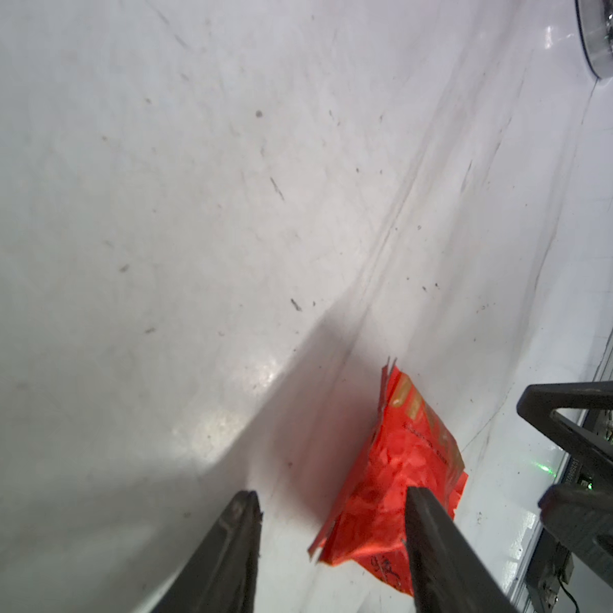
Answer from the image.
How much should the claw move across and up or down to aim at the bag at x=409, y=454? 3 centimeters to the right, then 0 centimeters up
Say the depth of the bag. 11 centimeters
